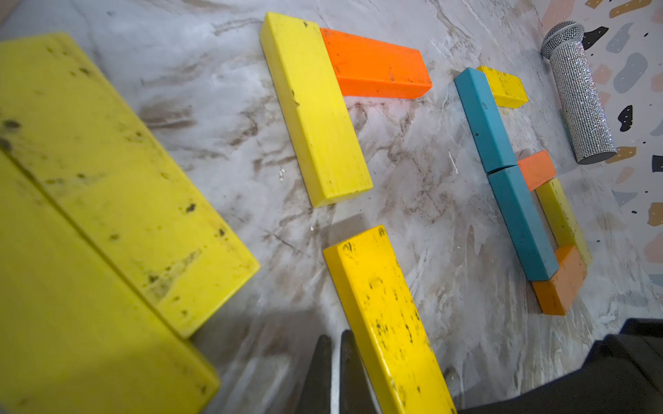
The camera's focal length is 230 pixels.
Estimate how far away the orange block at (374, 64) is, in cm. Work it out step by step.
Actual span ~ 3.4 cm
Opposite edges: (367, 96), (380, 41)
Span in the image = sqrt((380 - 367)**2 + (96 - 41)**2) = 57 px
Distance from the camera = focal length * actual span / span in the image = 230 * 3.4 / 57 = 13.7 cm
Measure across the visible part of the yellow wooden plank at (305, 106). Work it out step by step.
Actual span ~ 3.1 cm
Opposite edges: (283, 113), (341, 95)
Span in the image = sqrt((341 - 283)**2 + (113 - 95)**2) = 61 px
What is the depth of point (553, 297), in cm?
18.7
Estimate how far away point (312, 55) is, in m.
0.116
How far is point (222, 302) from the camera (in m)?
0.073
